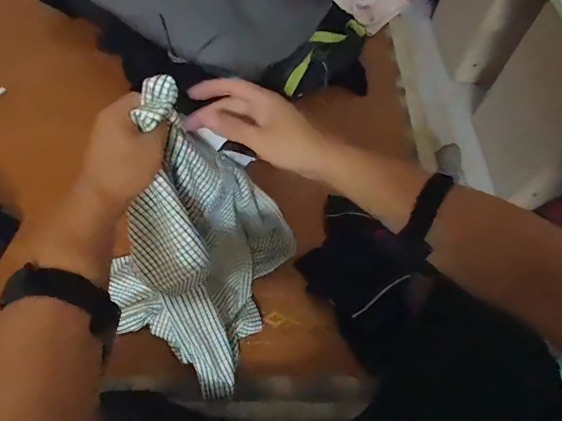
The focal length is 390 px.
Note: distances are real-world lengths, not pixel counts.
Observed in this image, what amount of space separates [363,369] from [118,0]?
2.776 ft

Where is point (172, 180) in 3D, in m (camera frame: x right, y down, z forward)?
(-0.127, -0.035, 0.456)

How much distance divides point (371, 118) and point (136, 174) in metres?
0.743

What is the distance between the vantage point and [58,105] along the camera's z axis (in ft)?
3.266

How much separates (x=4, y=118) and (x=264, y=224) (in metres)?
0.745

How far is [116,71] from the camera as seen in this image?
39.93 inches

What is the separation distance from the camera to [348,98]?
0.993m

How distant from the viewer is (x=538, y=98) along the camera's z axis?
1.083 m

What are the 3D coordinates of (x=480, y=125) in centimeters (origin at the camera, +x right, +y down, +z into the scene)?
(69.6, -29.6, 135.7)

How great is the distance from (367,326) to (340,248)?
15.0 centimetres

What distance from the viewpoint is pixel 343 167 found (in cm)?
40.4

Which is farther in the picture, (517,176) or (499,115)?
(517,176)

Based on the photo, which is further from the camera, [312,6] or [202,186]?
[312,6]

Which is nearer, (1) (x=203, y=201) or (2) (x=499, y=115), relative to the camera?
(1) (x=203, y=201)

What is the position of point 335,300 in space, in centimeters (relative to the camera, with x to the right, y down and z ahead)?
(9.9, 16.3, 70.5)

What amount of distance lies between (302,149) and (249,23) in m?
0.644

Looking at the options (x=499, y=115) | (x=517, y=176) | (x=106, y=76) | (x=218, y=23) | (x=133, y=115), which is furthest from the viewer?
(x=517, y=176)

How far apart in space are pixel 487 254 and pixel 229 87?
0.307 m

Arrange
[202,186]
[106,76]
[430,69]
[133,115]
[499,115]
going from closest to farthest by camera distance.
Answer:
[133,115] → [202,186] → [106,76] → [499,115] → [430,69]

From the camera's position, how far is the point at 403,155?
946mm

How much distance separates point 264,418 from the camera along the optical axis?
1.982ft

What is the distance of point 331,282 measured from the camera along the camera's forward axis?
0.717 metres

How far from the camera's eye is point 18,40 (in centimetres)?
100.9
